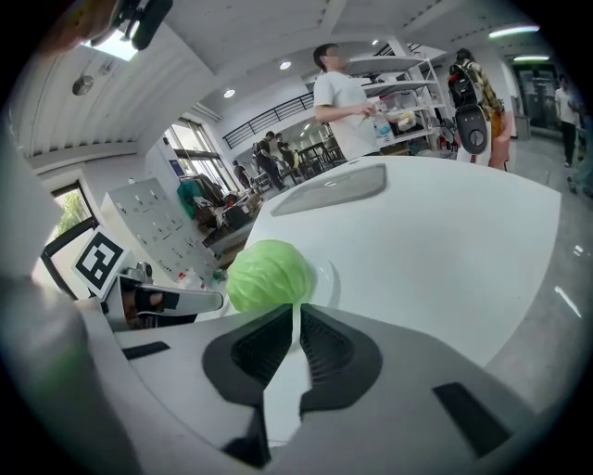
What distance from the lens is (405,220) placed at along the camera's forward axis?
0.17 m

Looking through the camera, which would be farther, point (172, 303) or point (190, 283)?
point (190, 283)

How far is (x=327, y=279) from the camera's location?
155 mm

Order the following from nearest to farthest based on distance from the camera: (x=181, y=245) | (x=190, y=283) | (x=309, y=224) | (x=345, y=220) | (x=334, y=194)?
(x=345, y=220) < (x=309, y=224) < (x=334, y=194) < (x=190, y=283) < (x=181, y=245)

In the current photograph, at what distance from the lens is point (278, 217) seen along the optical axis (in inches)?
16.45

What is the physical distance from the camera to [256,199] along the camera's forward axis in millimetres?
3301

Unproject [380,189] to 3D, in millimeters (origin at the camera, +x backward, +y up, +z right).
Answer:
(-259, 93, 175)

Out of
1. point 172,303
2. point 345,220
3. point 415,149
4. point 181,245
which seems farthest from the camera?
point 415,149

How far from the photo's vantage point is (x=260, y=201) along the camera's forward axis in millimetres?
3549

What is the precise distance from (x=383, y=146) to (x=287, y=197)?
70.16 inches

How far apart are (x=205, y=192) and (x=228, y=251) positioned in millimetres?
1452

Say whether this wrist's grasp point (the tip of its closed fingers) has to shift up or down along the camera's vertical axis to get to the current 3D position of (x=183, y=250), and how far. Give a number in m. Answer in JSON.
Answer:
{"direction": "down", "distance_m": 0.169}

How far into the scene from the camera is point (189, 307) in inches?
5.26

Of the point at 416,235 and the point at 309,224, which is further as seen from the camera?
the point at 309,224

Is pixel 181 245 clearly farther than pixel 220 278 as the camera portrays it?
No

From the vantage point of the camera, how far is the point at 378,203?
23.3 centimetres

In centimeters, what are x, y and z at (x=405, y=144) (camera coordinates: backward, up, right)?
(-149.7, 129.5, 156.9)

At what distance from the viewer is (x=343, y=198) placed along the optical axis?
31.1 cm

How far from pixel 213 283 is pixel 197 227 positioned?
138.7 centimetres

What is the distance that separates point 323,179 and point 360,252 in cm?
45.4

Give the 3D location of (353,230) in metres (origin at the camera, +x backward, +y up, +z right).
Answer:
(-0.206, 0.006, 0.088)

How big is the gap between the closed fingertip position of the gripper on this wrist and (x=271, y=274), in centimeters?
2.9

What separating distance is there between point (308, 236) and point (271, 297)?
150mm

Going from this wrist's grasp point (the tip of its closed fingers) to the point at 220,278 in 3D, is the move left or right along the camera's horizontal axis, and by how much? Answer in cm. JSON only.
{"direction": "left", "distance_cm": 116.2}

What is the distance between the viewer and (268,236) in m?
0.34

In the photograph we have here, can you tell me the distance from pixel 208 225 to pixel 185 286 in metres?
1.65

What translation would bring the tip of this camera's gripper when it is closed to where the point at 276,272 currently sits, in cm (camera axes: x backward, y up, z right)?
(-1.9, 1.8, -1.1)
